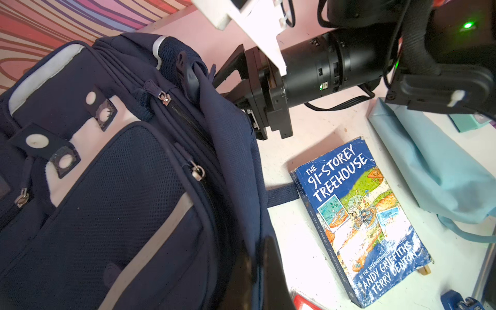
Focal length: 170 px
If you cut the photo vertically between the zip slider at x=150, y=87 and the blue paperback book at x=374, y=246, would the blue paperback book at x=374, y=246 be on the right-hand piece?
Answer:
yes
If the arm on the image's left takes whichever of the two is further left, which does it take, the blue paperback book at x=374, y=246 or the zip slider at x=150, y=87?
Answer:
the zip slider
